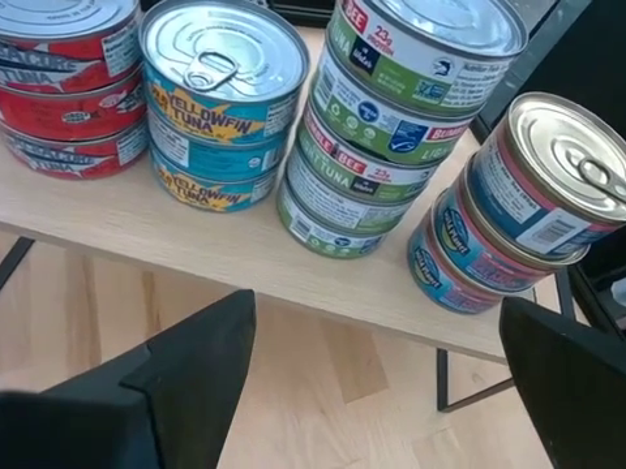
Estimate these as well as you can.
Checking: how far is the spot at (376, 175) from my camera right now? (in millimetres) Maybe 212 mm.
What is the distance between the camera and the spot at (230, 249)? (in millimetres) Roughly 267 mm.
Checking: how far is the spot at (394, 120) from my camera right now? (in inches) It's about 7 in away.
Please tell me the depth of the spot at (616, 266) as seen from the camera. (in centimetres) 134 cm or so.
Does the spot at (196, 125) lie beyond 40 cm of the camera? No
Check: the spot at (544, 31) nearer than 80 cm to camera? No
